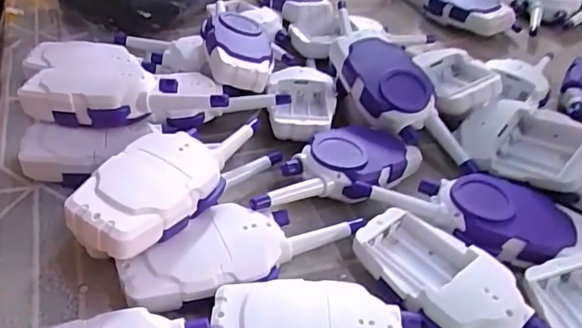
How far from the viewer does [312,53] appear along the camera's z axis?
20.43 inches

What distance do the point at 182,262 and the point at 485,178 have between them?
222 millimetres

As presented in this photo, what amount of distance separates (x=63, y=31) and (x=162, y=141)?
0.31 metres

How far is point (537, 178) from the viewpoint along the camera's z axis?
0.38 metres

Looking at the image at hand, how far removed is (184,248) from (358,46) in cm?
23.2

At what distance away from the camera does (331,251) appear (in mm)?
360

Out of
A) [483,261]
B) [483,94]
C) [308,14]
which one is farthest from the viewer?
[308,14]

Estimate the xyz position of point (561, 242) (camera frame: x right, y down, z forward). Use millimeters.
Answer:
(174, 51, 346)

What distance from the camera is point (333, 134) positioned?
408 millimetres

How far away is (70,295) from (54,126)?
140 millimetres

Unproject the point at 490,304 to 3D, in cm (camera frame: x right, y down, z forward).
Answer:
(11.3, 8.0, 30.0)

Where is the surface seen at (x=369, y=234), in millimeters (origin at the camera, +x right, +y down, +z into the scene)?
(51, 46, 340)

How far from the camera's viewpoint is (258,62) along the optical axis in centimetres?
44.5

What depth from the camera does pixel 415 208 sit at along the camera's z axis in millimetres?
364

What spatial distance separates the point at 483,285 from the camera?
307 mm

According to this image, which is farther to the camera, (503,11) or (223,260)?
(503,11)

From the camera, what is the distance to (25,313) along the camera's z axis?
0.30 m

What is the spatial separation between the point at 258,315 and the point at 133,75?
0.21m

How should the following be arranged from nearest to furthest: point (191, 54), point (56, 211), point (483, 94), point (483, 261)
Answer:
point (483, 261)
point (56, 211)
point (483, 94)
point (191, 54)

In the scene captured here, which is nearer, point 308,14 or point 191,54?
point 191,54

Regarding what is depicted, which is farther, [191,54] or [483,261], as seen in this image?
[191,54]

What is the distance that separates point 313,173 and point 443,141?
12.9cm

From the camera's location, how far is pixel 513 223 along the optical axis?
0.35m
